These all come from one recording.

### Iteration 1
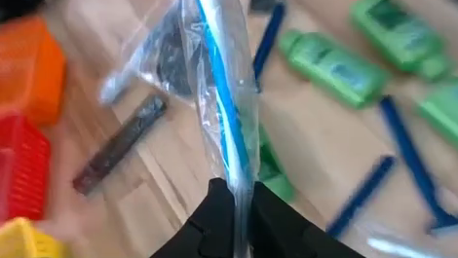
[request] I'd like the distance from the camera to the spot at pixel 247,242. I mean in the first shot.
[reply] Its depth is about 89 millimeters.
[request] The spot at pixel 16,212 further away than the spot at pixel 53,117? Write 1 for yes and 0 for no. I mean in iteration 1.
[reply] 0

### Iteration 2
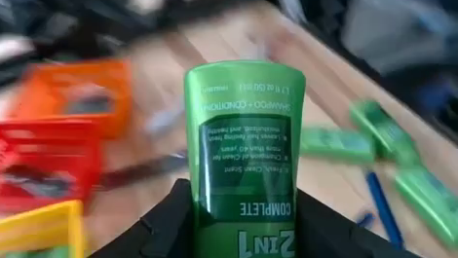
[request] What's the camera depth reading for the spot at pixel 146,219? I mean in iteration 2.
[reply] I'd estimate 74 millimeters.
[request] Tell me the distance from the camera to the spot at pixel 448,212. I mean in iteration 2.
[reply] It's 304 millimeters away.
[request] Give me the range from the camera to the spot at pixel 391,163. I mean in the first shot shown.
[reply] It's 254 millimeters away.
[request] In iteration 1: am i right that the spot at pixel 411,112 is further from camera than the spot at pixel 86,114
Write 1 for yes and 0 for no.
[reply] 0
